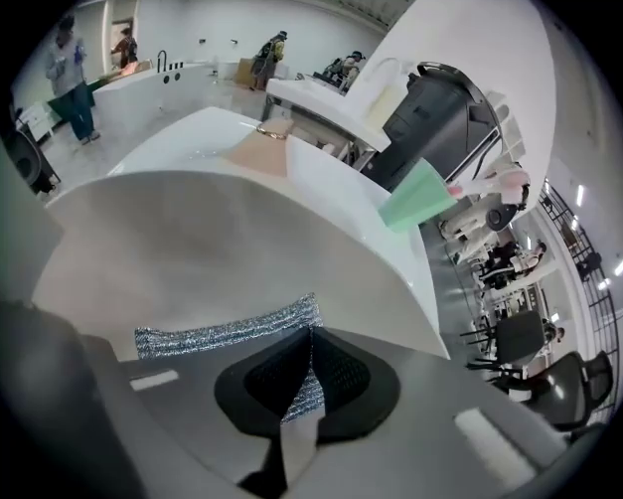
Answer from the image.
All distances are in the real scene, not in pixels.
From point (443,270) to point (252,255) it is 207.8 centimeters.
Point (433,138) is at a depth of 55.9 centimeters.
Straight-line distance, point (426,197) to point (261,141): 19.6 centimeters.
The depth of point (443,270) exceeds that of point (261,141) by 129.9 centimeters.
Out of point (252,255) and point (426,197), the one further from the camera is point (426,197).
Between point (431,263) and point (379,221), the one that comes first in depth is point (379,221).
